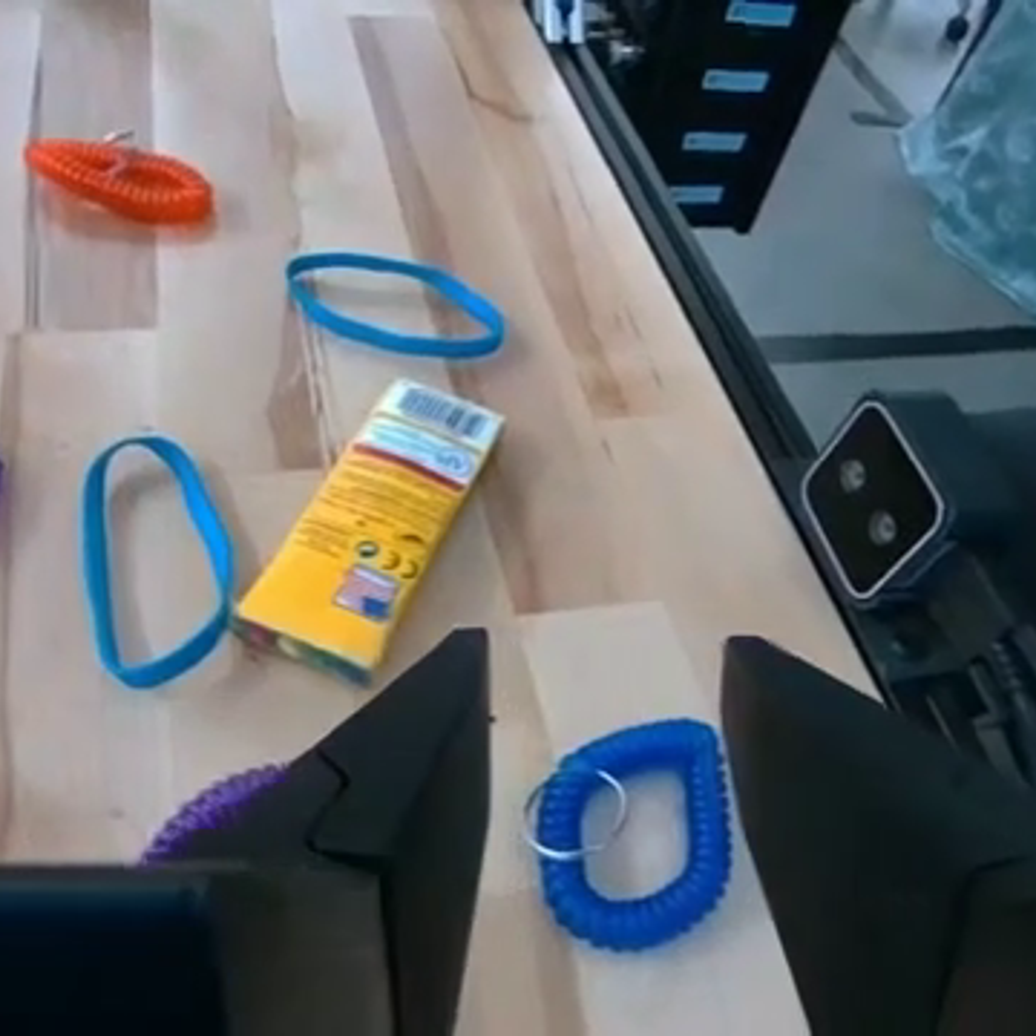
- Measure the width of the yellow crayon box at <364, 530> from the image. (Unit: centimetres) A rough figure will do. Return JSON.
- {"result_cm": 4}
